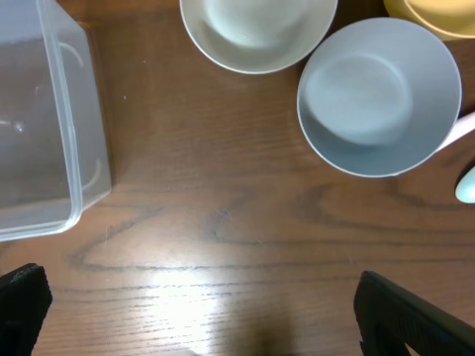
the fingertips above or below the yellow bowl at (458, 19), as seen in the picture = below
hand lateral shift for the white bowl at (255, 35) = 51 millimetres to the right
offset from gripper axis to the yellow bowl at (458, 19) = 222 millimetres to the right, then 81 millimetres up
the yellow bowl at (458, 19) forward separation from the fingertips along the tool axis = 233 millimetres
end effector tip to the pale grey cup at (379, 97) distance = 271 millimetres
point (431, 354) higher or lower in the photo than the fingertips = lower
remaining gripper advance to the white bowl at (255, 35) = 245 millimetres
